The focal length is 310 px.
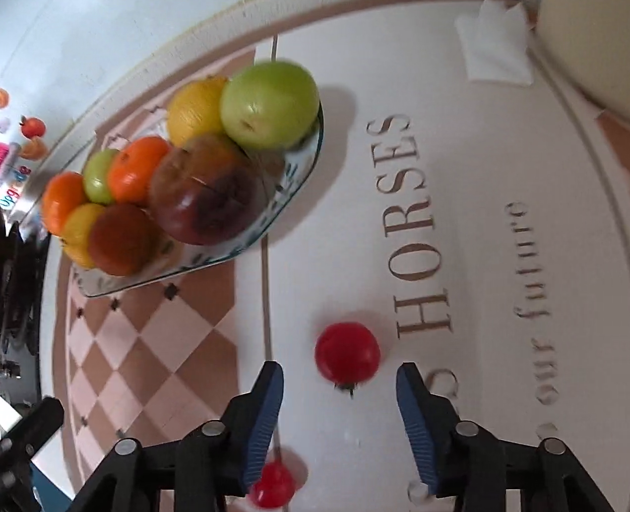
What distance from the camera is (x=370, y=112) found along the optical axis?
0.644 ft

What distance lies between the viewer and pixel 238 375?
0.573 feet

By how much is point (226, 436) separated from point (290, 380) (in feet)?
0.312

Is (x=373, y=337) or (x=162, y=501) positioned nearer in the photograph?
(x=373, y=337)

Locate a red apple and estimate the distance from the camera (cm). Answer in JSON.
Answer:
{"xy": [207, 198], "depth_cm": 14.7}

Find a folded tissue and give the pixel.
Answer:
(495,46)

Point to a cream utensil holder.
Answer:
(628, 49)

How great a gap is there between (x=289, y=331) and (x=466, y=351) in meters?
0.098

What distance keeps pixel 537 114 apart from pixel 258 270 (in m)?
0.218

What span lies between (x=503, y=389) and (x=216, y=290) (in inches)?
7.21

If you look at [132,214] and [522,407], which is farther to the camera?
[132,214]

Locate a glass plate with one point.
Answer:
(291, 182)

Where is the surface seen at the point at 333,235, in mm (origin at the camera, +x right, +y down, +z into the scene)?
(11, -12, 178)

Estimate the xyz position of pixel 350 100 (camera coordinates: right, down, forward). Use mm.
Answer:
(24, -116, 206)

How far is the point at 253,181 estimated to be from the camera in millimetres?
166

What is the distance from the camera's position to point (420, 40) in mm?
206

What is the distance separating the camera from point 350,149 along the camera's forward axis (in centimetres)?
19.2

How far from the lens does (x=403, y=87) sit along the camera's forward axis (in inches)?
7.66

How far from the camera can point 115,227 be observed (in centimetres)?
18.3

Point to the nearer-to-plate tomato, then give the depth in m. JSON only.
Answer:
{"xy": [346, 352], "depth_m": 0.134}

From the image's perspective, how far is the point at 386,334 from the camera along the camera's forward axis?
0.496ft

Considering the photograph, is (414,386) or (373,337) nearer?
(414,386)
